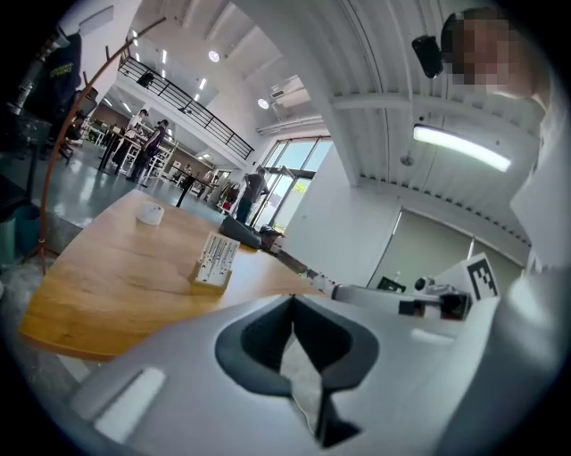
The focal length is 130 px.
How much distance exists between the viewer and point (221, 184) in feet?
16.671

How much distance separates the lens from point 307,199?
11.398 feet

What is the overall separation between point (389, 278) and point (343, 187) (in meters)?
2.235

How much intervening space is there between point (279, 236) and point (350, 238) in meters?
1.719

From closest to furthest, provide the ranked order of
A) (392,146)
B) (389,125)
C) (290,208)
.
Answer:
(389,125) → (392,146) → (290,208)

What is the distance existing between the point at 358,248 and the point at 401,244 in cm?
90.8

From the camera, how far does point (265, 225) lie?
365.5 centimetres

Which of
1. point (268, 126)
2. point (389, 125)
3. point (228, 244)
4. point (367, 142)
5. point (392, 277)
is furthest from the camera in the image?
point (268, 126)

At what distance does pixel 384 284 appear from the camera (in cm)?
194.0

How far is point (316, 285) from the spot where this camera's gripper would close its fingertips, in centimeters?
281.5

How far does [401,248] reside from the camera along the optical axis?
2181 millimetres

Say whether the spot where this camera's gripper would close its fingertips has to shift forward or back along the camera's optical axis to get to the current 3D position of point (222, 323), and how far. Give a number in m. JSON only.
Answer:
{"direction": "back", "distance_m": 0.055}

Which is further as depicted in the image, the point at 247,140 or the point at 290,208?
the point at 247,140

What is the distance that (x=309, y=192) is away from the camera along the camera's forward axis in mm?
3500

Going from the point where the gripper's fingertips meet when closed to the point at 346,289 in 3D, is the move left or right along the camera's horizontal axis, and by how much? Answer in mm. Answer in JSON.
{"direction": "right", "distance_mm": 46}

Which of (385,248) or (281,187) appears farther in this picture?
(281,187)

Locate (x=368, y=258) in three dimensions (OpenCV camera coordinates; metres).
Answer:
(1.551, 0.598, 2.348)

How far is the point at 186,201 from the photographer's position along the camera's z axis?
3.400m

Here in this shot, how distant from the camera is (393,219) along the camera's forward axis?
228.3 centimetres

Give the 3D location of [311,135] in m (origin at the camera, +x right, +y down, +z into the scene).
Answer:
(0.901, -3.463, 4.429)

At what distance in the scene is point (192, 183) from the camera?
159.6 cm

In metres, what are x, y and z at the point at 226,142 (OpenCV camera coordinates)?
(-2.622, -3.674, 4.878)

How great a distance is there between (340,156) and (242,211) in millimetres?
2207

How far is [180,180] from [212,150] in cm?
186.8

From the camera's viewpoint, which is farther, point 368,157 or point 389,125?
point 368,157

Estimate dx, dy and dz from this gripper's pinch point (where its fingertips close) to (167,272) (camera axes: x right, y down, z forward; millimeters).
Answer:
(-318, 61, 159)

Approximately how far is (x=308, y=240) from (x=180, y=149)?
245.98 inches
